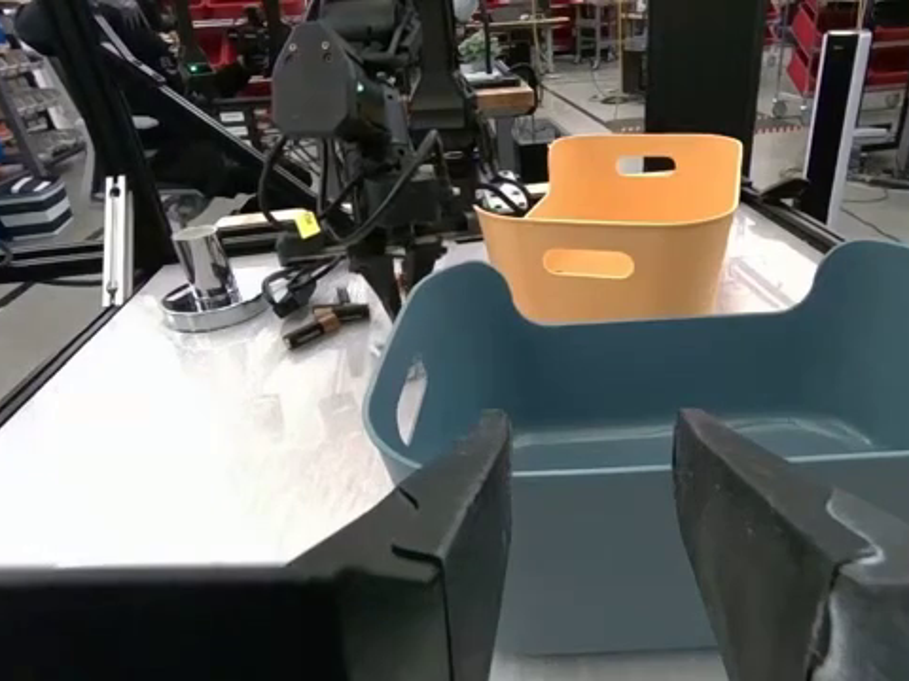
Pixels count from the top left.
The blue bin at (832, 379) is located 297 mm from the end effector's fingertips.
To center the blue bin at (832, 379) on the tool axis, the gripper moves 158 mm right and 92 mm down.
